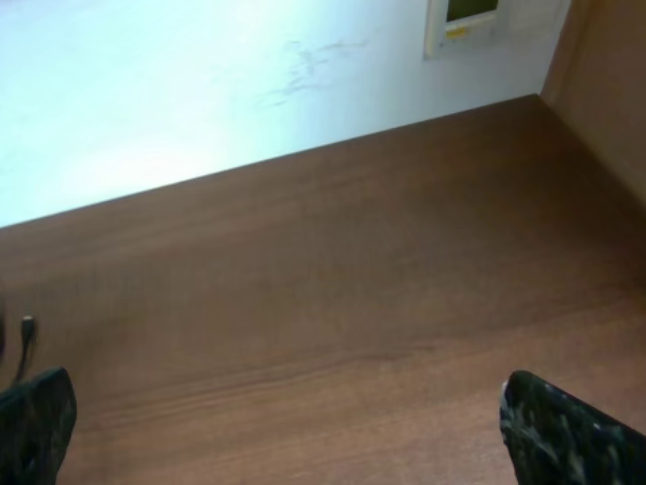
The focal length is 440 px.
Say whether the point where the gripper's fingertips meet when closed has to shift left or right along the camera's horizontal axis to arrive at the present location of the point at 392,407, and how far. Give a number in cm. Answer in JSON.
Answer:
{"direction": "right", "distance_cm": 9.1}

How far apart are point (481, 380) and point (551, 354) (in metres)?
0.10

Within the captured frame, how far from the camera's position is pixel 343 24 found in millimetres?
648

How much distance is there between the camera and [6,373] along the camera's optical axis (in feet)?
1.96

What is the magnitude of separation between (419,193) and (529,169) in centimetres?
18.7

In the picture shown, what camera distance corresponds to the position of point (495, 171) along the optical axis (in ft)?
2.46

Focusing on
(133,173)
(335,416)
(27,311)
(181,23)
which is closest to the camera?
(335,416)

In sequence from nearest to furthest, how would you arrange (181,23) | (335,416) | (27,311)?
(335,416) < (181,23) < (27,311)

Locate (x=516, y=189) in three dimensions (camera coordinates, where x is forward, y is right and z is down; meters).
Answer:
(0.724, 0.308, -0.085)

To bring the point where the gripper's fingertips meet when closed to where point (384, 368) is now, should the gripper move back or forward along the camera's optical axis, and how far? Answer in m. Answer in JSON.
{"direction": "forward", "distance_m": 0.471}

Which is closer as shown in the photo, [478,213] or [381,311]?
[381,311]

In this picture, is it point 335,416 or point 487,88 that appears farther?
point 487,88

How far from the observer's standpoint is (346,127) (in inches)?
31.55

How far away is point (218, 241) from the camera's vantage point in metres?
0.71

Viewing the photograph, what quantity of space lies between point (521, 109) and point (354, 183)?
1.158 ft

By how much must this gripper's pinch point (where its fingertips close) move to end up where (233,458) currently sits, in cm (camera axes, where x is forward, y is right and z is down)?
(41.8, -9.9, 22.3)

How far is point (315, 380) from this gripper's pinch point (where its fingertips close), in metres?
0.49

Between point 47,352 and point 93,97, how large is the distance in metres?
0.39

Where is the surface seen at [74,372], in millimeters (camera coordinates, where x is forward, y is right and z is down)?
(592, -353, 185)

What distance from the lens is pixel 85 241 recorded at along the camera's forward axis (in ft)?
2.41

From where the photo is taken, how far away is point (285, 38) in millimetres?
640

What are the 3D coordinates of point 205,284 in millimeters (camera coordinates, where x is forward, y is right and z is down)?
(661, -182, 65)

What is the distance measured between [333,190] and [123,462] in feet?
1.65

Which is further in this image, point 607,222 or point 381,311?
point 607,222

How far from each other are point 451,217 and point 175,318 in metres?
0.45

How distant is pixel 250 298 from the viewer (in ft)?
2.10

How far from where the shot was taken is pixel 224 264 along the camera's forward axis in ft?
2.23
